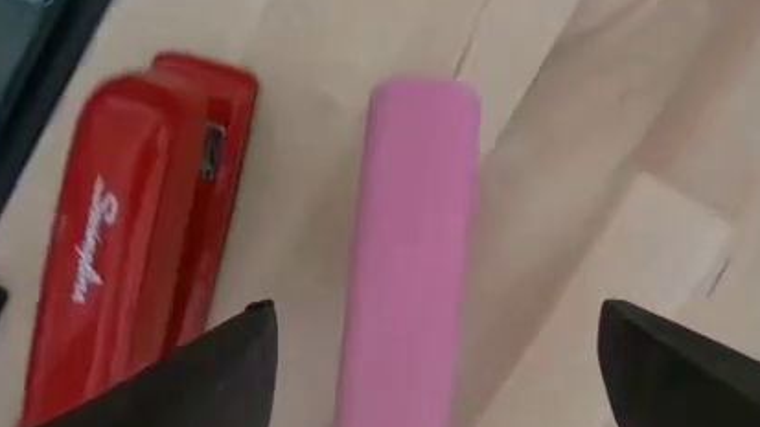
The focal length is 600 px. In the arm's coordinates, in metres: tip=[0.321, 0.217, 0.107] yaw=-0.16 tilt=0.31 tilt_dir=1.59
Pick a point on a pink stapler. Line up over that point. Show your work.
Pink stapler: at (402, 313)
Where the gripper would land: (439, 286)
Gap right in the image ~ -0.010 m
Gap up in the image ~ -0.007 m
Image right, in the arm's axes = (cos(yaw), sin(yaw)) = (cos(-0.16), sin(-0.16)) = (0.987, -0.159)
Image up, in the arm's axes = (-sin(yaw), cos(yaw)) = (0.159, 0.987)
Move = gap right * image right + gap up * image up = -0.010 * (0.987, -0.159) + (-0.007) * (0.159, 0.987) = (-0.011, -0.005) m
Goal = tip + move = (0.321, 0.217) + (-0.011, -0.005) = (0.310, 0.212) m
Length of the move = sqrt((-0.011)**2 + (-0.005)**2) = 0.012 m
Lined up already (within 0.02 m)? 0.012 < 0.02, so yes
